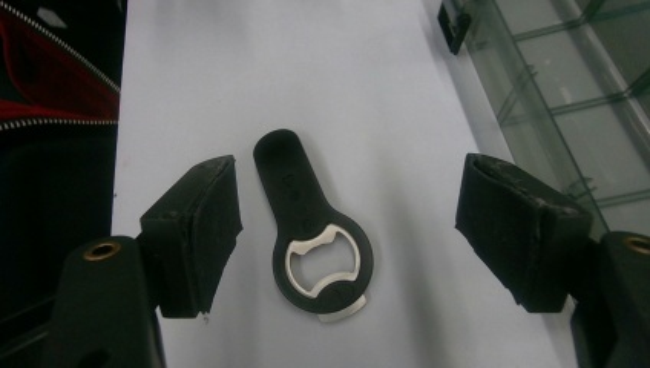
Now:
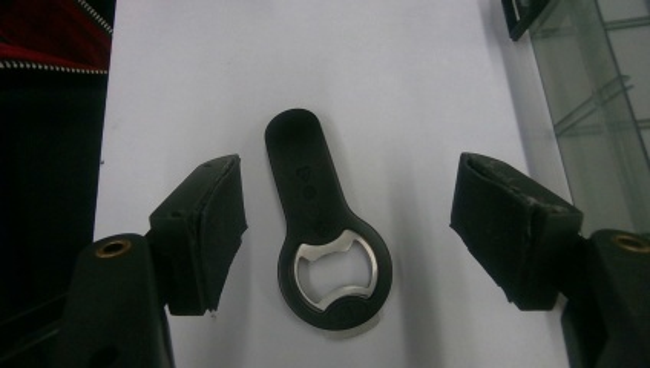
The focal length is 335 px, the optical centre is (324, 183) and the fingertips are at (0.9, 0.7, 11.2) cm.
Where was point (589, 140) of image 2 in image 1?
[527, 126]
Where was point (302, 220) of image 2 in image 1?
[290, 219]
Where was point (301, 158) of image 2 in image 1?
[285, 168]
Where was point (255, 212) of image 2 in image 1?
[249, 220]
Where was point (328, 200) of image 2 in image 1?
[311, 200]
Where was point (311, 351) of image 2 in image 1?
[309, 337]
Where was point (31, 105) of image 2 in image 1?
[52, 153]
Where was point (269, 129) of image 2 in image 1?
[256, 148]
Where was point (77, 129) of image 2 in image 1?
[92, 171]
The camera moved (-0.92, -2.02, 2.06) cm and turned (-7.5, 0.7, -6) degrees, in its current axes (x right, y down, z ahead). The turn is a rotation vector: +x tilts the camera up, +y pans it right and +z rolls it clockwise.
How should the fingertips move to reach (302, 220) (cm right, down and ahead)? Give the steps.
Same point in image 1: (290, 219)
Lens distortion: small
With the camera's turn undone = (290, 219) rotated by (7.5, -0.7, 6) degrees = (285, 171)
Shift in y = 171 - 220 = -49 px
Pixels from centre = 171 - 183 = -12 px
Depth = (focal length * move down - pixels from centre * move ahead) / shift = (335 * (-2.02) - (-12) * 2.06) / (-49) = (-676.7 - (-24.72)) / (-49) = -651.98 / (-49) = 13.3 cm
Right of the camera = (x - centre x) * depth / focal length = (302 - 324) * 13.3 / 335 = -0.9 cm
Down from the camera = (y - centre y) * depth / focal length = (220 - 183) * 13.3 / 335 = 1.5 cm
From the fingertips = (right, down, depth) - fingertips = (-0.9, 1.5, 13.3) - (0.9, 0.7, 11.2) = (-1.8, 0.8, 2.1) cm
Is that point where the fingertips would close? no
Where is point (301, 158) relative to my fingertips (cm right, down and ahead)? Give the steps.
Same point in image 1: (285, 168)
Lens distortion: small
With the camera's turn undone = (285, 168) rotated by (7.5, -0.7, 6) degrees = (284, 119)
Shift in y = 119 - 158 = -39 px
Pixels from centre = 119 - 183 = -64 px
Depth = (focal length * move down - pixels from centre * move ahead) / shift = (335 * (-2.02) - (-64) * 2.06) / (-39) = (-676.7 - (-131.84)) / (-39) = -544.86 / (-39) = 14.0 cm
Right of the camera = (x - centre x) * depth / focal length = (301 - 324) * 14.0 / 335 = -1.0 cm
Down from the camera = (y - centre y) * depth / focal length = (158 - 183) * 14.0 / 335 = -1.0 cm
From the fingertips = (right, down, depth) - fingertips = (-1.0, -1.0, 14.0) - (0.9, 0.7, 11.2) = (-1.9, -1.7, 2.8) cm
Is that point where the fingertips would close? no
